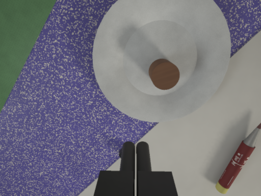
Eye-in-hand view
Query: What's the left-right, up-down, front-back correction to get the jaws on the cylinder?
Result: Looks like 0.032 meters right, 0.048 meters up and 0.074 meters forward.
